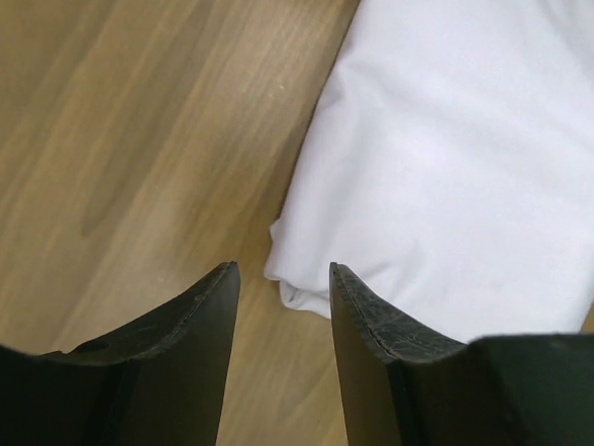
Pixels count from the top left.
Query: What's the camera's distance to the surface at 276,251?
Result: 19.8 cm
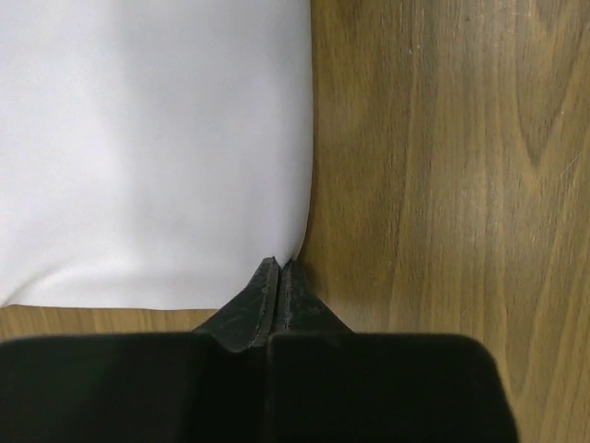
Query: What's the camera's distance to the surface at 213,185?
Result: 14.8 cm
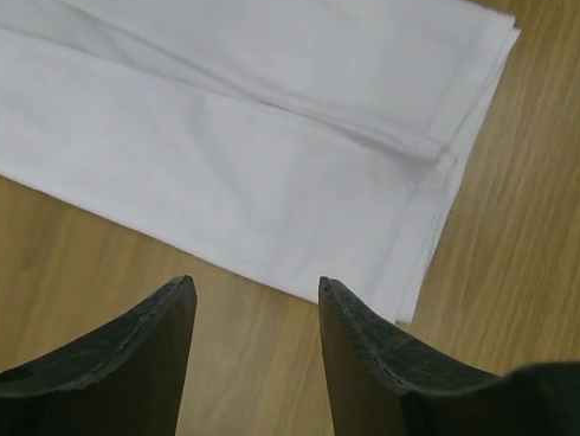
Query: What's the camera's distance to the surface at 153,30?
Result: 31.7 cm
